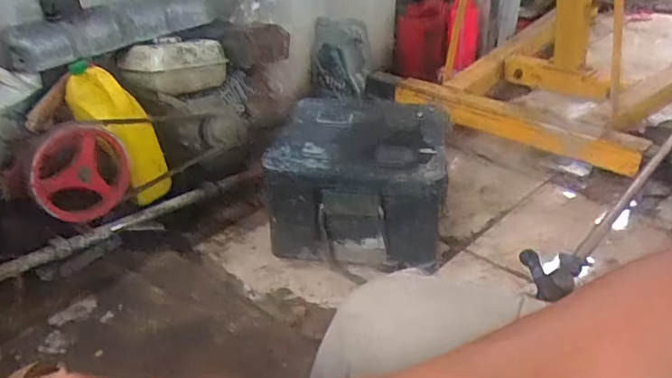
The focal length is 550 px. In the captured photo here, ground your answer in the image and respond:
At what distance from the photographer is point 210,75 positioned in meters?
1.229

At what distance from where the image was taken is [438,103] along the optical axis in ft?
5.097

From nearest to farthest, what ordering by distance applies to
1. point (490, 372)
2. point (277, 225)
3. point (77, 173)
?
point (490, 372) → point (77, 173) → point (277, 225)

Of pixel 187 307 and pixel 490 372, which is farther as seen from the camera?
pixel 187 307

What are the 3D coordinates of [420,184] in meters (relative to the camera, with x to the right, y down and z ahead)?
(0.167, -0.008, 1.091)

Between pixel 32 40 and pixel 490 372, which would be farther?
pixel 32 40

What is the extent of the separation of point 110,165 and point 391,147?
560 mm

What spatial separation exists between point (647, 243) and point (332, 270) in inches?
28.56

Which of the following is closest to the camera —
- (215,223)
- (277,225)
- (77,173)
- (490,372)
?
(490,372)

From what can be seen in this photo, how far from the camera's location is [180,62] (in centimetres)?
117.1

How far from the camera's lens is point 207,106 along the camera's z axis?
1235 mm

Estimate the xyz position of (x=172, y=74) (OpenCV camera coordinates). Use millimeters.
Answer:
(-347, -243, 1179)

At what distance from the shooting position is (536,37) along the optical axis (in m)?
2.175

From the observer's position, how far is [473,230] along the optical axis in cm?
133.1

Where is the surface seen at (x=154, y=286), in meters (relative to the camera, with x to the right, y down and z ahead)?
(-0.359, 0.191, 1.091)

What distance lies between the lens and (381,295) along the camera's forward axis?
0.364 metres

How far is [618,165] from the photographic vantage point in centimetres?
130.1

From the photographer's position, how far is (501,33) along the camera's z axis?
2.182 metres

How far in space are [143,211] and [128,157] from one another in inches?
4.72

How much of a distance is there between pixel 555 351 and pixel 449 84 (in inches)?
58.22

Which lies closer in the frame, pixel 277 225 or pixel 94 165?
pixel 94 165

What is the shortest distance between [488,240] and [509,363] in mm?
1080

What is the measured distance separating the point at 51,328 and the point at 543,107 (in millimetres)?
1603
